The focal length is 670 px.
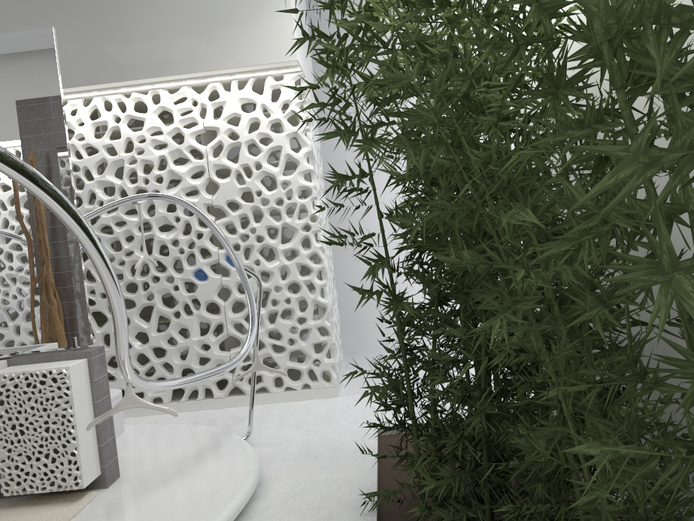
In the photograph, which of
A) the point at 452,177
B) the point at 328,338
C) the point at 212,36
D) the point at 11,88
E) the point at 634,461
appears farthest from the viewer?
the point at 328,338

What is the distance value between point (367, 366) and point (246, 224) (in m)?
2.14

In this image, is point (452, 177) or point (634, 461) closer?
point (634, 461)

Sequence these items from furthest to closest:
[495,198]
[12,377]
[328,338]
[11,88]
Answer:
[328,338] > [11,88] > [12,377] > [495,198]

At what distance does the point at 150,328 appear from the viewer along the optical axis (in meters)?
6.46

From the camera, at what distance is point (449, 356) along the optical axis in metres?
3.13

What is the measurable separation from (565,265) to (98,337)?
19.0 feet

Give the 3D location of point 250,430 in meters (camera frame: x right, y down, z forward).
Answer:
(-0.75, 1.32, 5.19)

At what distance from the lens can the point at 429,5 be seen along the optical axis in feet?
7.63

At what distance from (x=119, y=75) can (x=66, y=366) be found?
3.13 m

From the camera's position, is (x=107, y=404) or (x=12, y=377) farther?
(x=107, y=404)

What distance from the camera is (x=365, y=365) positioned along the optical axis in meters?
7.78

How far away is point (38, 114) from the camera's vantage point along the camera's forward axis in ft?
13.6

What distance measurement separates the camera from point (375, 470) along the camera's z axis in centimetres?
432

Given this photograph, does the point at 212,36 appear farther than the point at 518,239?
Yes

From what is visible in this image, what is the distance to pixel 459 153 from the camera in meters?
2.55

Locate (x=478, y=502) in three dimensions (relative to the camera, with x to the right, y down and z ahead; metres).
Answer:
(0.60, 1.11, 3.05)

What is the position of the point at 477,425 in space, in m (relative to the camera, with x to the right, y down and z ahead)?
(0.54, 0.68, 2.74)

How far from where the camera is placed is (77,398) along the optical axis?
388 cm

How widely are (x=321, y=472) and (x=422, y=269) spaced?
181 cm

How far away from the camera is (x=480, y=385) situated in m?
3.09

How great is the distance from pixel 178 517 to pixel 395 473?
1460mm

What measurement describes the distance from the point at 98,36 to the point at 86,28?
0.40ft
